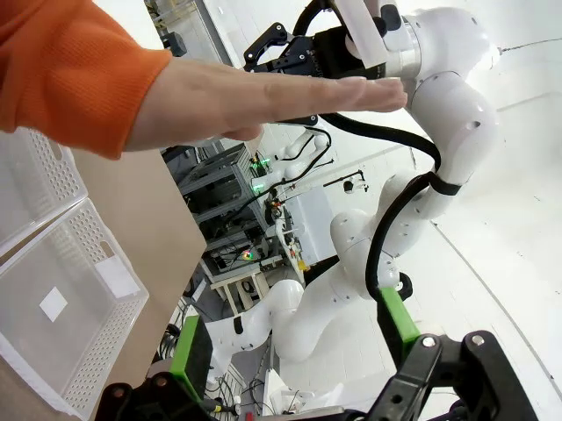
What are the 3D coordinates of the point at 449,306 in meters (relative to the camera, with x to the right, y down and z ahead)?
(1.637, 0.896, 2.763)

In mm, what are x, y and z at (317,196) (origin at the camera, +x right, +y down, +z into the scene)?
(270, -152, 2472)

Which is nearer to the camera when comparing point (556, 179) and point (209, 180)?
point (209, 180)

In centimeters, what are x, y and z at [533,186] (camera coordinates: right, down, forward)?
(350.4, -40.8, 347.2)

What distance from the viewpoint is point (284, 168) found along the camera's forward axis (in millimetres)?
2744

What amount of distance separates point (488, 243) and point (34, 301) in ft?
12.94

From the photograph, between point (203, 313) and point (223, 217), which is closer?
point (203, 313)

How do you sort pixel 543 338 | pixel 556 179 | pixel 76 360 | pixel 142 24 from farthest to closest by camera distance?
pixel 556 179, pixel 543 338, pixel 142 24, pixel 76 360

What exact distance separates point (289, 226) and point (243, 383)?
5.371ft

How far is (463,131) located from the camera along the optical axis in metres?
0.32

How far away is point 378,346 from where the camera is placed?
9.169 ft

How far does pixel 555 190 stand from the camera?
123.09 inches

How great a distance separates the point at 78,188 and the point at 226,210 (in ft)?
6.80

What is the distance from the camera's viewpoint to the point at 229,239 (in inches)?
106.66

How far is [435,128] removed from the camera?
0.35 metres

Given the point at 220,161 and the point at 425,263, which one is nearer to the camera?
the point at 220,161

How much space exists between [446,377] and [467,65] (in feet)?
1.30

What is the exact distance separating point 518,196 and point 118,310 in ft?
15.23

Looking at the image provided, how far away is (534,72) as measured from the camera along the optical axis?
3.10 meters

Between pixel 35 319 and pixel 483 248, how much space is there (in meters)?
3.88

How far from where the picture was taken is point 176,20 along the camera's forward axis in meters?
3.40

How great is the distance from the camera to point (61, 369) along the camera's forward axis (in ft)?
1.16

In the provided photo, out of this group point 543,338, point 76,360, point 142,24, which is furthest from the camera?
point 543,338
